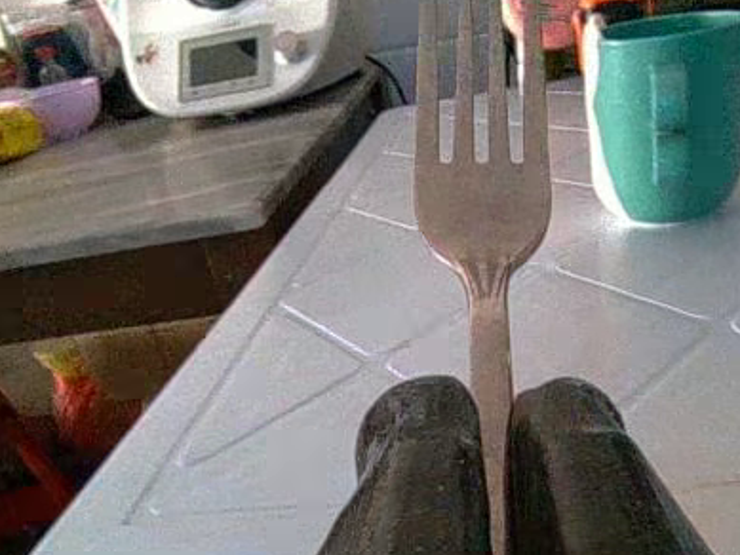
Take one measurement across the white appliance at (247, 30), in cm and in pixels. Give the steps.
Physical size ≈ 28.7 cm
Endpoints: (116, 30), (356, 30)
Apparent size = 356 - 116 = 240 px
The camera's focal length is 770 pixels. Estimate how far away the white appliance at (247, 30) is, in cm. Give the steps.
Distance from the camera = focal length × physical size / apparent size = 770 × 28.7 / 240 = 92.1 cm
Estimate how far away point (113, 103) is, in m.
1.070
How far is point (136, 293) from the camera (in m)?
0.626
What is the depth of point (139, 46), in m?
0.912
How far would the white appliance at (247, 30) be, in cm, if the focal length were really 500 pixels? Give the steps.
Distance from the camera = focal length × physical size / apparent size = 500 × 28.7 / 240 = 59.8 cm
